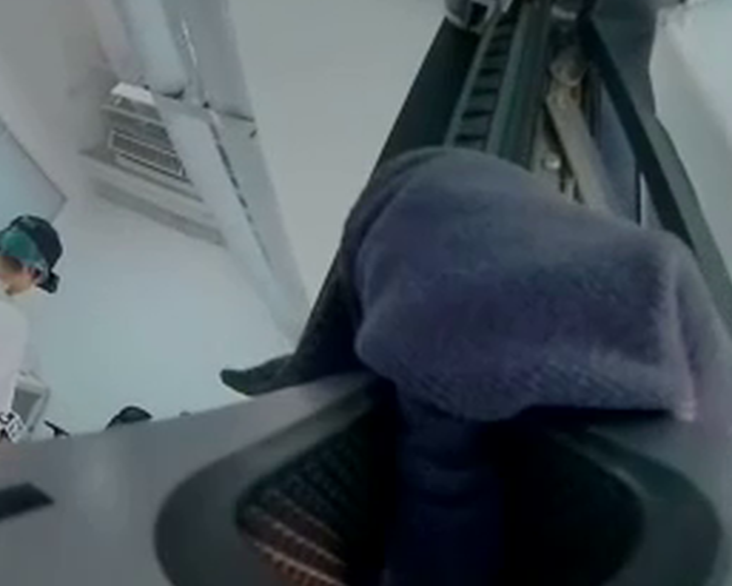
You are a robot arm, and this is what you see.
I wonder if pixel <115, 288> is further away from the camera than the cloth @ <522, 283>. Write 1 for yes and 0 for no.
1
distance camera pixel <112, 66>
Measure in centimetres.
Approximately 301.5 cm.
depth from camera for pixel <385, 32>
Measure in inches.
It's 14.5 in away.
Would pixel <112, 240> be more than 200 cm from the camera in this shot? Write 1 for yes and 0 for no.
1
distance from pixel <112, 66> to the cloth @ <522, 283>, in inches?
Approximately 157.5 in.
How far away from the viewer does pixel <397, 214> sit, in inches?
Approximately 4.0 in.
